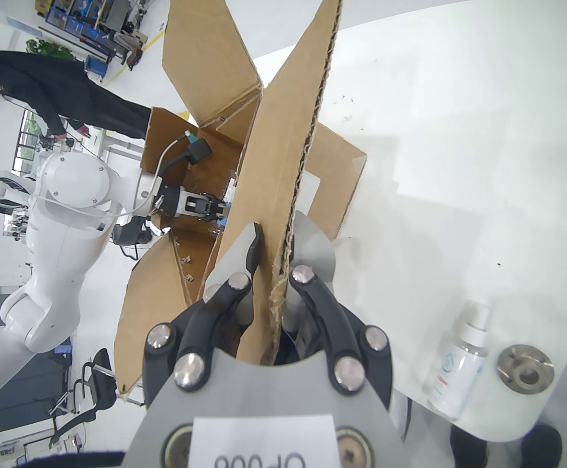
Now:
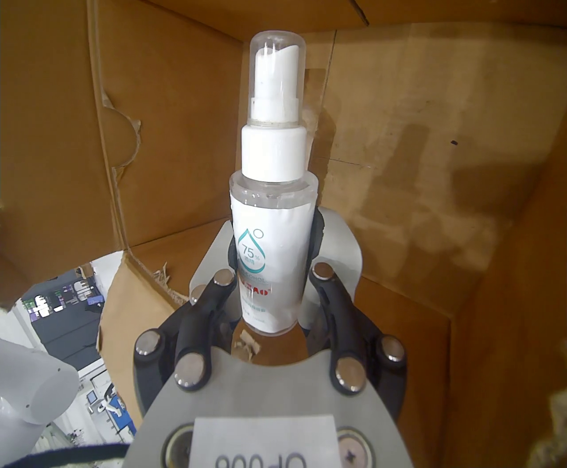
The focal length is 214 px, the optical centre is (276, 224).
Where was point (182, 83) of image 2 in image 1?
[223, 170]
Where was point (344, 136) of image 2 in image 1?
hidden
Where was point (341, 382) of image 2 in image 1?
on the gripper
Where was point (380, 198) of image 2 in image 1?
hidden
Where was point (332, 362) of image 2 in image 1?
on the gripper
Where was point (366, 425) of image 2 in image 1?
on the gripper
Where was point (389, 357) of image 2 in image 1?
on the gripper
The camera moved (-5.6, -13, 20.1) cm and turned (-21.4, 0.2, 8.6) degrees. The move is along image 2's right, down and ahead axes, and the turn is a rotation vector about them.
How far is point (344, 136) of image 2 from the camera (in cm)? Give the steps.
Match in image 1: hidden, so can't triangulate
Depth ~ 19.2 cm
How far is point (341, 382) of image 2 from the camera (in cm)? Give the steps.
Match in image 1: it moves with the camera, so can't triangulate
Depth ~ 5.3 cm
